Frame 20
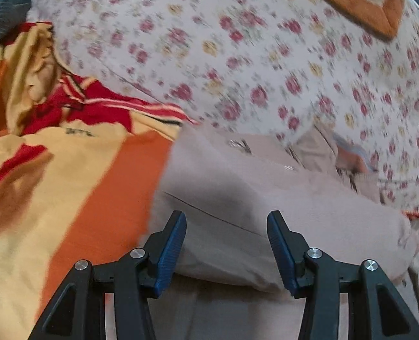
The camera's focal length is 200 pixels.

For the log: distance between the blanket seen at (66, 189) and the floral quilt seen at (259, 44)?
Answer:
32.0 cm
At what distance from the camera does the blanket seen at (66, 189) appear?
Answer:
15.3 cm
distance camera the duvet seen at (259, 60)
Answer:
26.3 cm
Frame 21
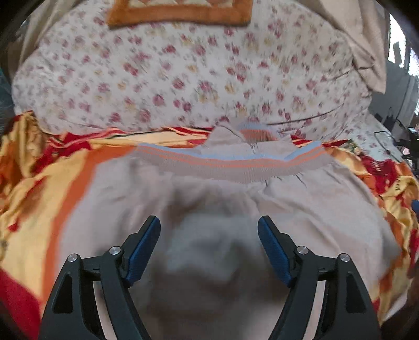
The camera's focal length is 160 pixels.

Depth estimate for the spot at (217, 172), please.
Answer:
20.8 cm
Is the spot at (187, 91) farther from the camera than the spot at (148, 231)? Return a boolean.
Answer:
True
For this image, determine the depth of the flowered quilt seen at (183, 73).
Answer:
32.3 cm
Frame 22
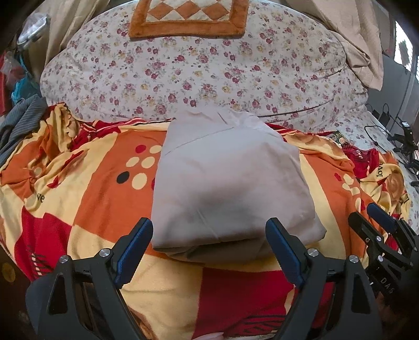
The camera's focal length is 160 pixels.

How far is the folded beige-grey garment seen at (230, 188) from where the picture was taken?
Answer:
20.0 cm
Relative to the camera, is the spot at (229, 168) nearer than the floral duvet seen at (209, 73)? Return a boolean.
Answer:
True
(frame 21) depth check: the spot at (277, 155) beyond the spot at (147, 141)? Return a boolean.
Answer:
False
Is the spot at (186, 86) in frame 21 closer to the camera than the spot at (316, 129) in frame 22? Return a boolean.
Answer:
True
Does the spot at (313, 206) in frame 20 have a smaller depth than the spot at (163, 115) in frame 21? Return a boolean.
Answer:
True
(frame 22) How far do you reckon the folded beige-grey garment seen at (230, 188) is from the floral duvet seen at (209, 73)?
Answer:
41.7 cm
